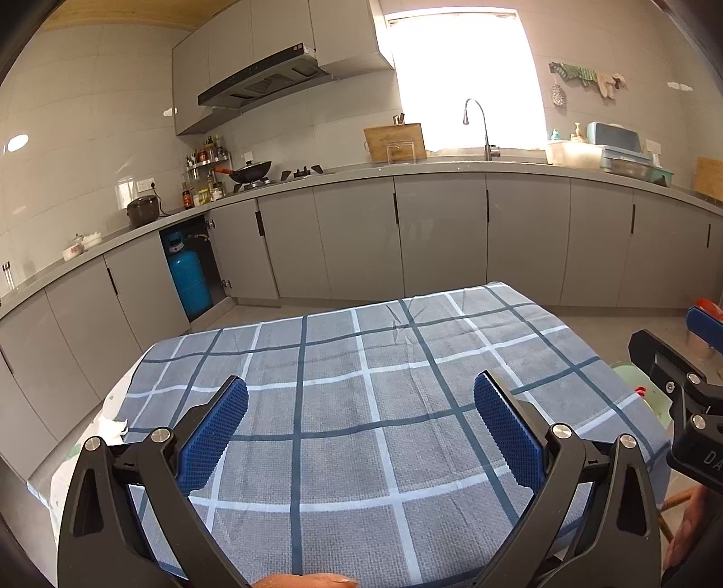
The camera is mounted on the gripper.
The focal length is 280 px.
The photo places the spot at pixel [372, 94] at a depth of 1.49 metres.
The photo places the spot at pixel [227, 104] at a depth of 1.58 metres.
The photo places the spot at pixel [269, 278] at a depth of 1.72 metres.
The photo places the spot at pixel [195, 192] at a depth of 1.87 metres.
The photo places the spot at pixel [382, 307] at a depth of 0.59 metres.
The photo places the spot at pixel [211, 481] at a depth of 0.25 metres.
The range from the camera to the spot at pixel [246, 336] is 0.56 metres.
